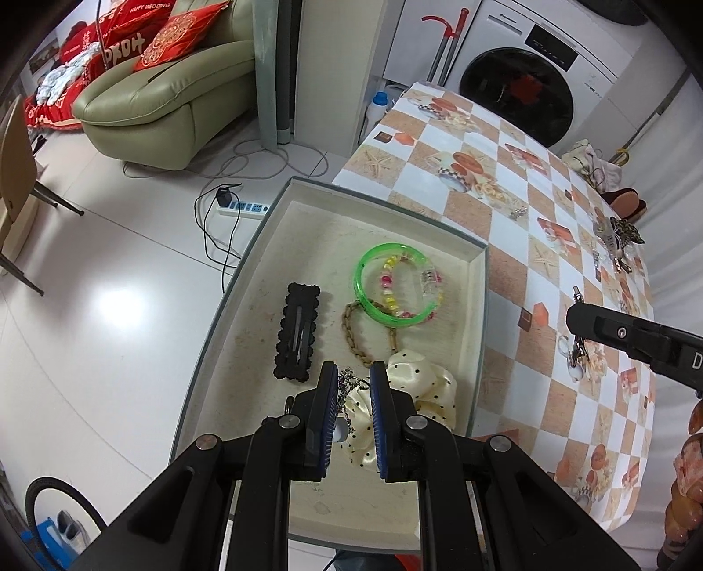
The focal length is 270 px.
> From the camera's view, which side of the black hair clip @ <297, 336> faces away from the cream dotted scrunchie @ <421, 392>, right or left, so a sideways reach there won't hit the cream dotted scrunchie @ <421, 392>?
left
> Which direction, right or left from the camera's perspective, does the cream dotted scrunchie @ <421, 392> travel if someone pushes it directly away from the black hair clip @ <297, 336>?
right
